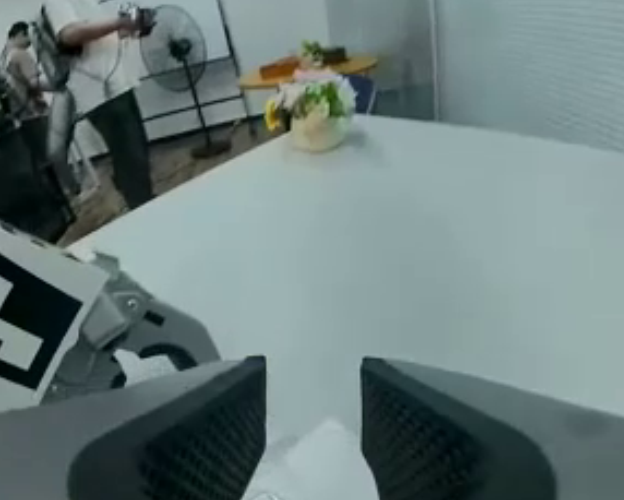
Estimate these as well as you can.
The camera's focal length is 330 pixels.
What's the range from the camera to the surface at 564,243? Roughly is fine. 401 mm
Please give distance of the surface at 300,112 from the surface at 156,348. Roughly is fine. 661 mm
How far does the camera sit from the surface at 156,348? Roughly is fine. 209 mm
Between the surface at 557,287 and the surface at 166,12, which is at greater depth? the surface at 166,12
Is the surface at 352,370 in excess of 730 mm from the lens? no
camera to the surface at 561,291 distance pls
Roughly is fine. 341 mm
